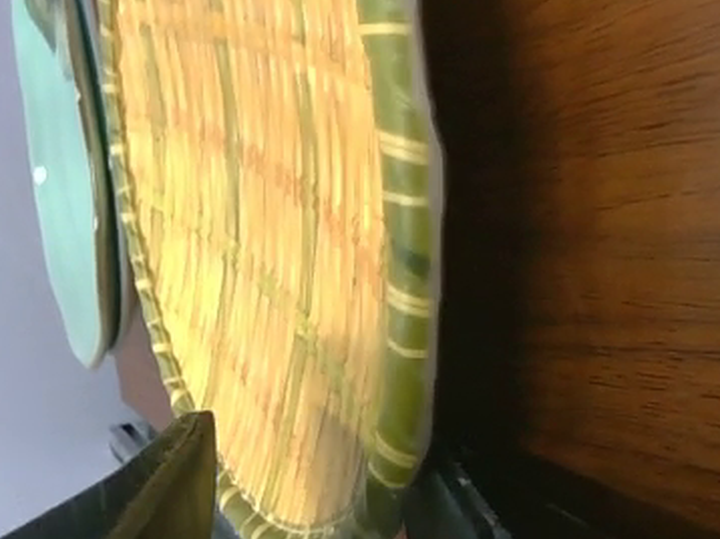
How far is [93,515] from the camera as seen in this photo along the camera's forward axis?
0.301 ft

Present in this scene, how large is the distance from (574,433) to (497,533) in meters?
0.029

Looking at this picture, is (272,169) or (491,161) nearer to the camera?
(491,161)

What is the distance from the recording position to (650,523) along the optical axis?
0.101 m

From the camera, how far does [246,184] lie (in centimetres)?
18.9

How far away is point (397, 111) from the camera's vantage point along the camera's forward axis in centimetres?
9.6

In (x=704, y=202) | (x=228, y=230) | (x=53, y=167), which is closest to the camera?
(x=704, y=202)

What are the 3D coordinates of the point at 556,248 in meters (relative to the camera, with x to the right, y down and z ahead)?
(0.026, -0.003, 0.110)

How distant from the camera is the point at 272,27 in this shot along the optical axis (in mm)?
157

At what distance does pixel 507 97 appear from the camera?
0.373 feet

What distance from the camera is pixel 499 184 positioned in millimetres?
118

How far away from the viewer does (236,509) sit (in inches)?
7.50

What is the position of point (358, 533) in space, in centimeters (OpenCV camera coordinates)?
(0.0, 4.2, 12.4)

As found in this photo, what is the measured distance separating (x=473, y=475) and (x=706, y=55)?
0.060 meters

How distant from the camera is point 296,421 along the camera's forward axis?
17.1 centimetres

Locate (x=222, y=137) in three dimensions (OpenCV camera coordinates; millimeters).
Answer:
(-34, -32, 197)

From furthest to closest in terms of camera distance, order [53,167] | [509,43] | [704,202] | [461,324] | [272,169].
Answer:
[53,167], [272,169], [461,324], [509,43], [704,202]

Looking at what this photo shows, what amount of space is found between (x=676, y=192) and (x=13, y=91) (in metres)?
0.486

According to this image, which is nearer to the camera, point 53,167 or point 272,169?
point 272,169

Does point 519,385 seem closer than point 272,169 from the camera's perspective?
Yes

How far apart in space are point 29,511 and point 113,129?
1.177 ft

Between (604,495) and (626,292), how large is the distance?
0.029 meters

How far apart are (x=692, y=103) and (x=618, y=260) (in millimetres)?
21
